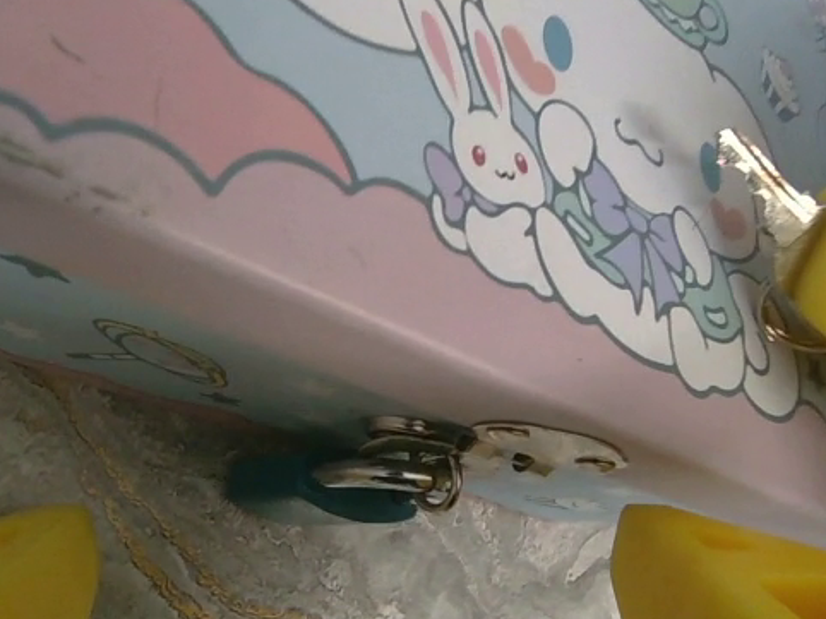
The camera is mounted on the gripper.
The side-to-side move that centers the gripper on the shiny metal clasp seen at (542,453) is 2.4 cm right.
